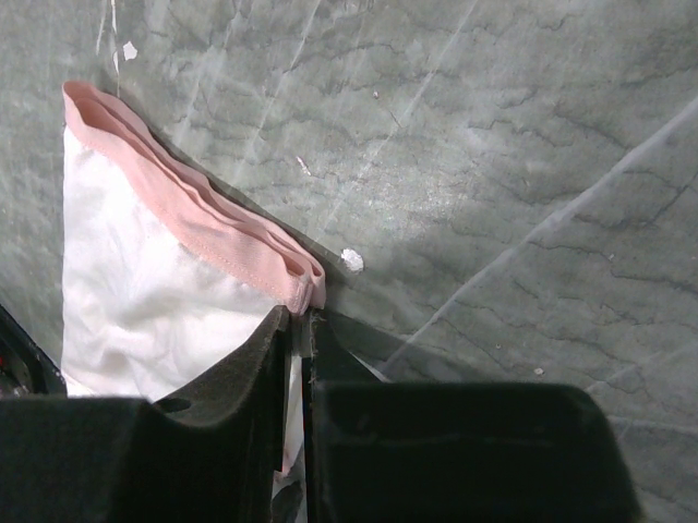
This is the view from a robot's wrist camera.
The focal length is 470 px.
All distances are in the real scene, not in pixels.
Length of the straight line joining point (x=448, y=202) and point (x=666, y=45)?

Somewhere around 48mm.

Tell which is farther away: point (x=312, y=154) or point (x=662, y=405).

I think point (x=312, y=154).

Which object lies further away from the lens, point (x=432, y=38) or point (x=666, y=45)?

Point (x=432, y=38), by depth.

Tell me whether point (x=324, y=59) is closer to the camera than point (x=250, y=187). Answer yes or no.

yes

How far does point (x=448, y=202) lie from the point of view of this shot?

I'd estimate 112mm.

